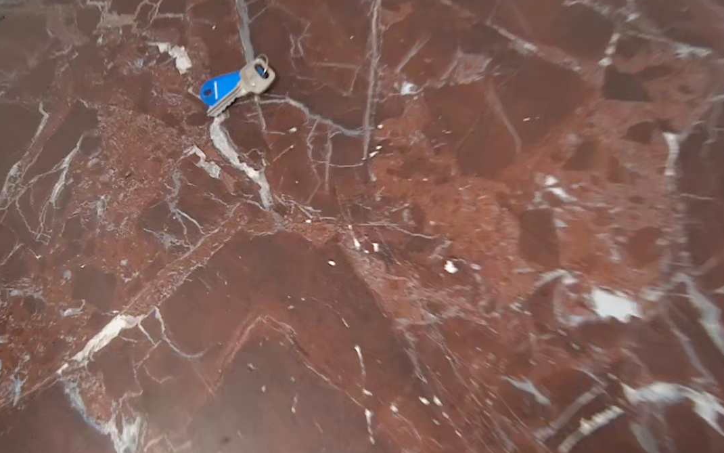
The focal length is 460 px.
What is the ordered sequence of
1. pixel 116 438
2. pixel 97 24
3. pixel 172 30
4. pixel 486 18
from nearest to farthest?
pixel 116 438
pixel 486 18
pixel 172 30
pixel 97 24

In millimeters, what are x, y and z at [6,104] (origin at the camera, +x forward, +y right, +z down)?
(375, -288, -92)

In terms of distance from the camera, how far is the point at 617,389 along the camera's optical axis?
0.198m

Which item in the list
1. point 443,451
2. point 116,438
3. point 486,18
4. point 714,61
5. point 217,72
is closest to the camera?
point 443,451

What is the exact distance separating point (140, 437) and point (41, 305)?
110 millimetres

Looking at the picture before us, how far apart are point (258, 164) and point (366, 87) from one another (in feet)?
0.284

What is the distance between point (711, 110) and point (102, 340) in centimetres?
36.0

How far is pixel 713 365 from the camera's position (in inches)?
7.72

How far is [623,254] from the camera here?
0.227m

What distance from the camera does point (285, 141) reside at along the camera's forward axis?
302mm

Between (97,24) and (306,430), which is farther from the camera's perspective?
(97,24)

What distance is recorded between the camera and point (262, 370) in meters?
0.231

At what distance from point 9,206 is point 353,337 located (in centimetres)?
26.6

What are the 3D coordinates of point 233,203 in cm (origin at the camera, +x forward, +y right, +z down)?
(28.5, -8.0, -1.3)

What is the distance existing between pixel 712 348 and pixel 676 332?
14 mm

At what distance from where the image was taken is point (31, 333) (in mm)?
267

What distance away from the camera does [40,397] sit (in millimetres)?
246

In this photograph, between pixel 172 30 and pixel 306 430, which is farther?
pixel 172 30

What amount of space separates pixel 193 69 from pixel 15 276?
18.0 centimetres

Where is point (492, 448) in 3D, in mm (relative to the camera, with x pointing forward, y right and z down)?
(196, 57, 91)

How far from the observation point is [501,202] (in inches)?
9.94

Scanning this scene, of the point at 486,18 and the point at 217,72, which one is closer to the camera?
the point at 486,18

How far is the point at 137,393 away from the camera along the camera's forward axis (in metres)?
0.237
